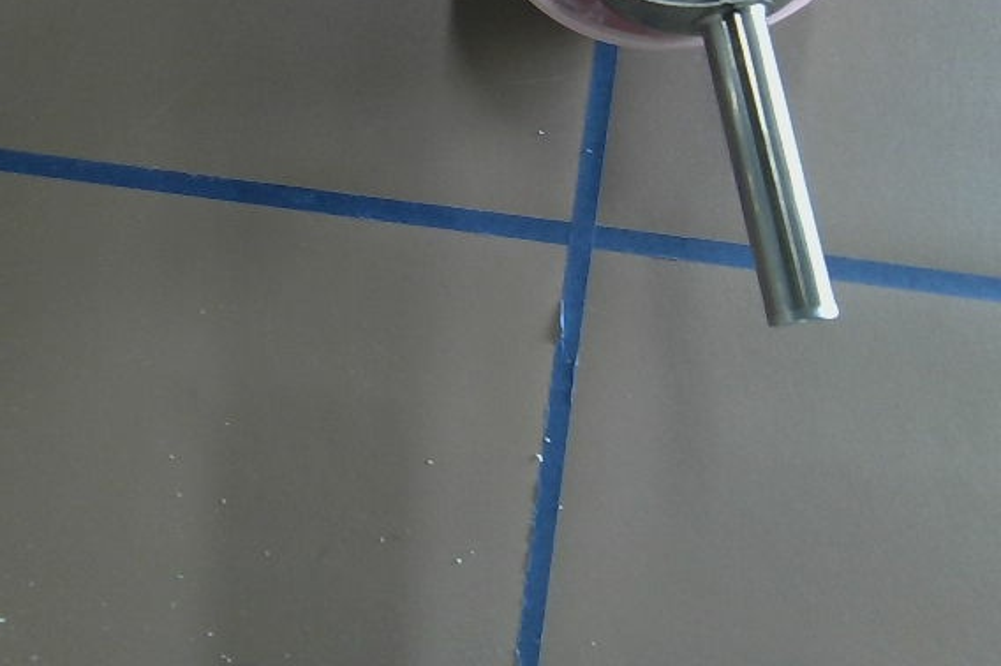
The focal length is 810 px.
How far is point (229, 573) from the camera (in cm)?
35.3
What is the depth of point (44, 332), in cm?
36.0
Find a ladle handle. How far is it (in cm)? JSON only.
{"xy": [792, 268], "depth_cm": 23.1}
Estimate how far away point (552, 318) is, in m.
0.346
